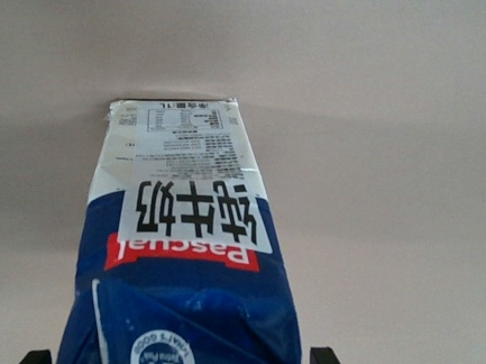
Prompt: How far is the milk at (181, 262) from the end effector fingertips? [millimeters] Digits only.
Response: 52

